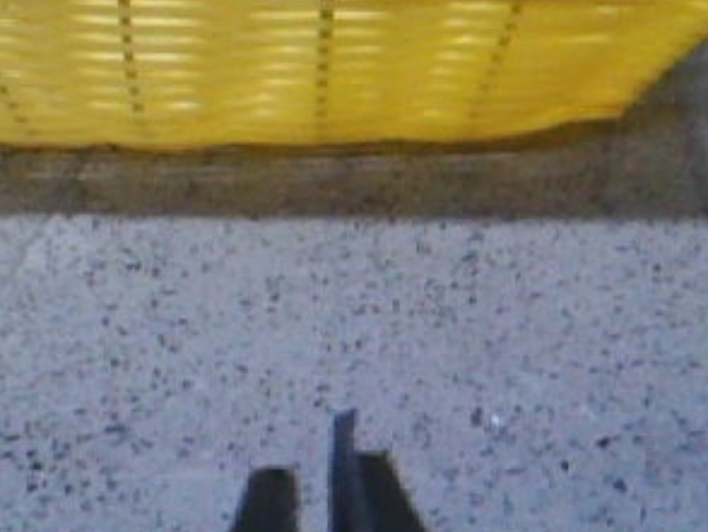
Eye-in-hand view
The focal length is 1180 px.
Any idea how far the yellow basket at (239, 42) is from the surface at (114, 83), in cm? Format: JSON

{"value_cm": 3.3}

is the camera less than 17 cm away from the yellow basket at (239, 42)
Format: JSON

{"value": false}

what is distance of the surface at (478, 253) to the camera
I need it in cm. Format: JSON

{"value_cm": 28.2}

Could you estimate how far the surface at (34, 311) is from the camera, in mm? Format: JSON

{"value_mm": 270}

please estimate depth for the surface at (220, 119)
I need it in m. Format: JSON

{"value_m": 0.294}

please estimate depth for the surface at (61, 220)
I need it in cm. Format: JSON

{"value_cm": 30.4}

